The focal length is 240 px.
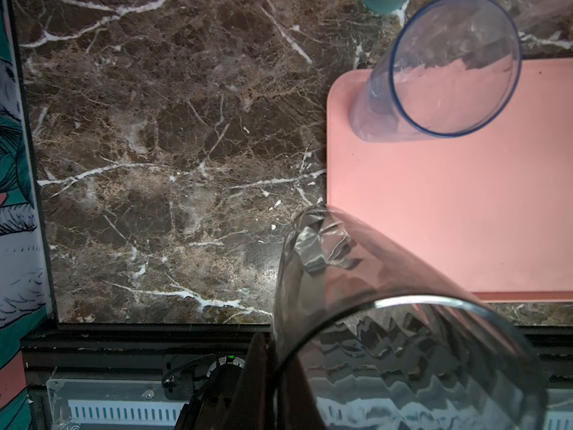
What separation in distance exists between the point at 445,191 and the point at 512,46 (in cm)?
18.1

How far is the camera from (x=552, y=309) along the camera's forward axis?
0.349 m

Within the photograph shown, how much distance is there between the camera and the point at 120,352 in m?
0.348

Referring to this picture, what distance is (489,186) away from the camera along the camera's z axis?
31.8 cm

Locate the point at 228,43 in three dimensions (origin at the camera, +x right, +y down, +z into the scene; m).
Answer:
(-0.072, -0.195, 0.285)

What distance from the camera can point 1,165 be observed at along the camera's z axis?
30.8 cm

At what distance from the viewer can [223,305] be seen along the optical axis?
0.339 meters

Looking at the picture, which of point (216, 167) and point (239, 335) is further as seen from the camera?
point (239, 335)

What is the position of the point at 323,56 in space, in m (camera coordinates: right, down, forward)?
(0.044, -0.180, 0.291)

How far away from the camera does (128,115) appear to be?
0.295 m

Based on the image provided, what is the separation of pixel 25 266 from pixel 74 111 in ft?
0.790

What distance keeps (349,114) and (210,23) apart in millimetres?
197

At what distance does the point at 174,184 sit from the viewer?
310 millimetres

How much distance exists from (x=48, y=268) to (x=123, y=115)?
238 mm

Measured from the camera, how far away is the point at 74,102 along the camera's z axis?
11.42 inches

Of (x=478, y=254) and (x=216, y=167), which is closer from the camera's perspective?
(x=216, y=167)

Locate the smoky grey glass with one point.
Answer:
(398, 335)

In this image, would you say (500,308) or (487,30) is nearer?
(487,30)
